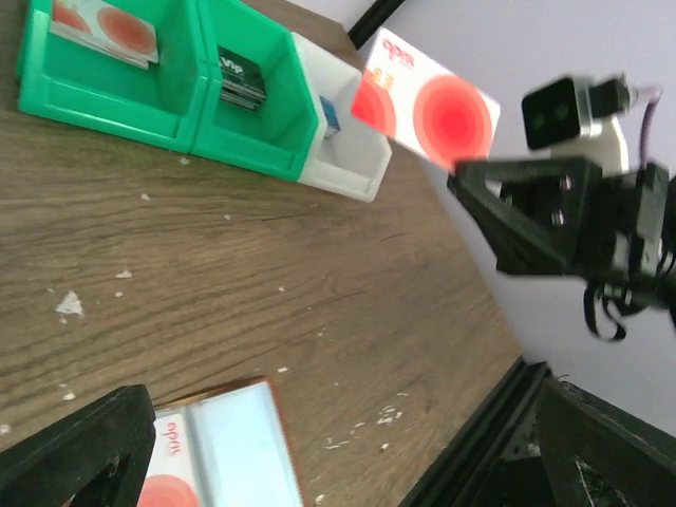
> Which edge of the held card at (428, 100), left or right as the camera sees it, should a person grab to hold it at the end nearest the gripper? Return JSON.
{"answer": "left"}
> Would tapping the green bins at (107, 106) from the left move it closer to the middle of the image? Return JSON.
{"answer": "yes"}
